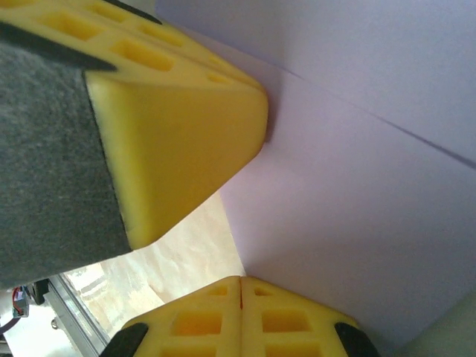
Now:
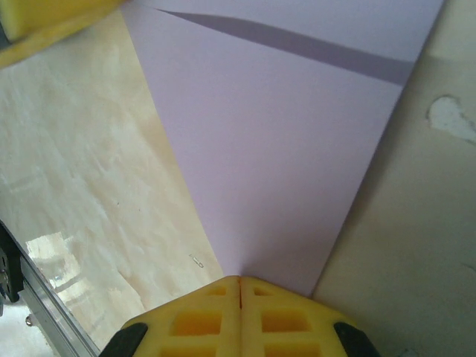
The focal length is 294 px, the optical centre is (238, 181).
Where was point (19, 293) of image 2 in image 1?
[44, 295]
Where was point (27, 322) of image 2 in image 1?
[53, 325]
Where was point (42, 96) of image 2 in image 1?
hidden
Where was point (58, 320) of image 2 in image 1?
[82, 323]
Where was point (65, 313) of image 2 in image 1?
[89, 318]
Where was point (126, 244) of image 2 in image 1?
[158, 257]
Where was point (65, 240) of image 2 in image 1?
hidden
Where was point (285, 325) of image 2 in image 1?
on the gripper
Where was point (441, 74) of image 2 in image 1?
out of view
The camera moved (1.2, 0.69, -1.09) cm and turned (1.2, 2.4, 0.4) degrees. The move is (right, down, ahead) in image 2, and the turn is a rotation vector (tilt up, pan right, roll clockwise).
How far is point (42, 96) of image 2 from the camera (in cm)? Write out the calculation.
Same point in image 1: hidden, so can't triangulate
Depth by eye ≈ 15.8 cm
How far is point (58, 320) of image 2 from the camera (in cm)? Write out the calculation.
Same point in image 1: (82, 323)
Lens distortion: small
Without the rotation = (82, 323) rotated by (-1.2, -2.4, -0.4) degrees = (65, 335)
Parallax in y = 335 - 320 = 15 px
Pixels from centre = 335 - 181 = 154 px
Depth = (focal length × move down - pixels from centre × move ahead) / parallax = (294 × 0.69 - 154 × (-1.09)) / 15 = (202.86 - (-167.86)) / 15 = 370.72 / 15 = 24.7 cm
